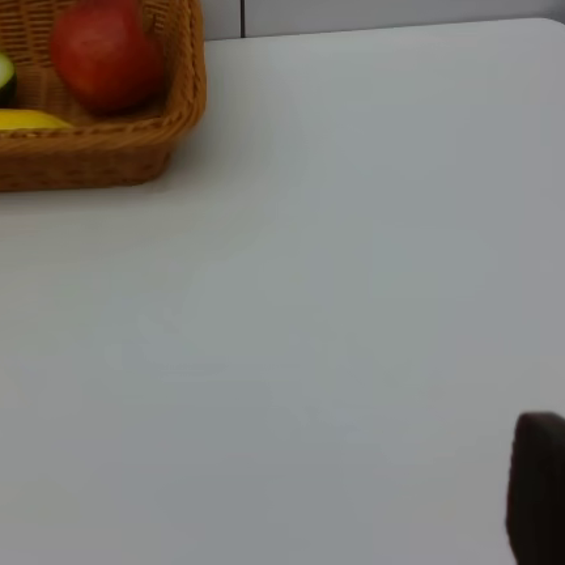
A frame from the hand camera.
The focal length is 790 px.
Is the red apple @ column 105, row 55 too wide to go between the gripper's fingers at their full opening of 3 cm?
yes
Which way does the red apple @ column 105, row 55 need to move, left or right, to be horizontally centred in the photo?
right
